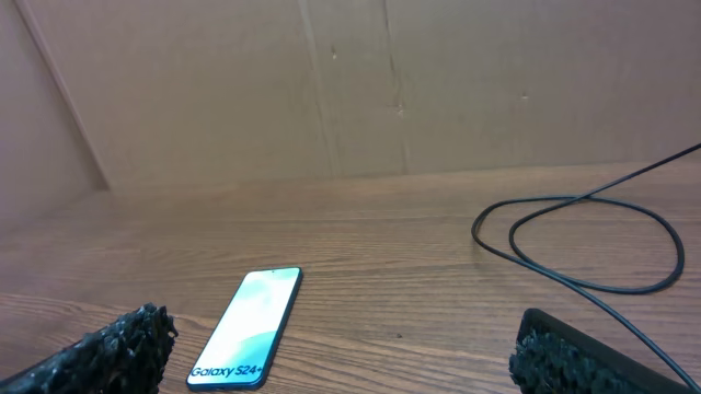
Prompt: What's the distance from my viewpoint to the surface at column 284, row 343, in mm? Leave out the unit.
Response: 342

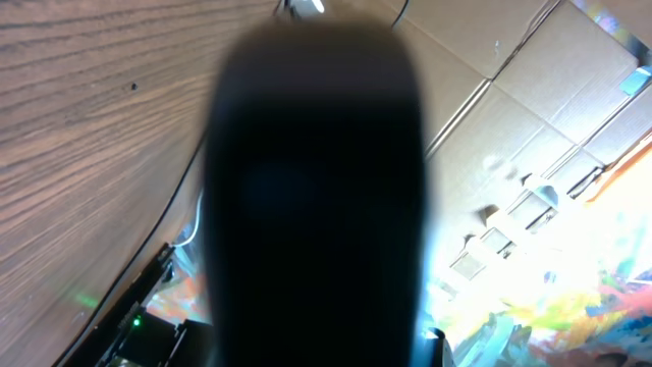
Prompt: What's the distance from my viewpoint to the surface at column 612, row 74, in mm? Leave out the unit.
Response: 778

